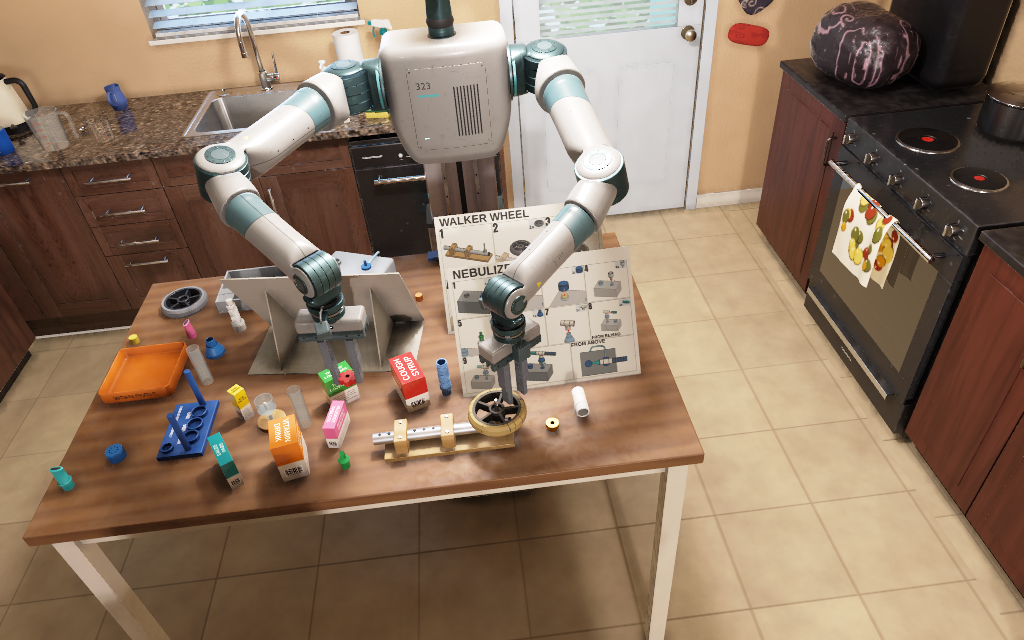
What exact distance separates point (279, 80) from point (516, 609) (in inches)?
95.89

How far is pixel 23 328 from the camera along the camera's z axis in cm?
310.0

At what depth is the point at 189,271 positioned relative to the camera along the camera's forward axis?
10.222 feet

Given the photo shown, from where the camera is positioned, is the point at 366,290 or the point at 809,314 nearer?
the point at 366,290

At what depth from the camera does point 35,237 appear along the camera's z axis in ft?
9.67

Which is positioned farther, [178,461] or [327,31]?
[327,31]

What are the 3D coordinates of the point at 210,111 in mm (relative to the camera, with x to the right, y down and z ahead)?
(-1315, -909, 3048)

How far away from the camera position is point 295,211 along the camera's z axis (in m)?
2.99

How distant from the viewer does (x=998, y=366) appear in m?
1.93

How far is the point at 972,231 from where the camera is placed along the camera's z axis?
6.431ft

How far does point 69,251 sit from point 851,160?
317.8cm

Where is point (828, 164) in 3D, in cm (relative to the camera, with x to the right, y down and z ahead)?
(122.9, -60.4, 271.4)

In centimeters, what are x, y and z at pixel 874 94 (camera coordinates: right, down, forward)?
(138.3, -86.1, 266.7)

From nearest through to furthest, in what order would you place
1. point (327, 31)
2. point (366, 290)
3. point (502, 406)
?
1. point (502, 406)
2. point (366, 290)
3. point (327, 31)

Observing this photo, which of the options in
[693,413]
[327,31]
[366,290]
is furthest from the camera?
[327,31]

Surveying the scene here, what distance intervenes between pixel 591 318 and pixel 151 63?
8.478 ft

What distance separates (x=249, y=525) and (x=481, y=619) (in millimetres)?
900

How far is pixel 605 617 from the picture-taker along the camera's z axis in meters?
2.08

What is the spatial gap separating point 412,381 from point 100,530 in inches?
27.19

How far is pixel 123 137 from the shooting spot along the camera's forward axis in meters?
2.84

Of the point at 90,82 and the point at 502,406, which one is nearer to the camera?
the point at 502,406

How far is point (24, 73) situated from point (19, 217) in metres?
0.70

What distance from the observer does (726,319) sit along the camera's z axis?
10.183 feet
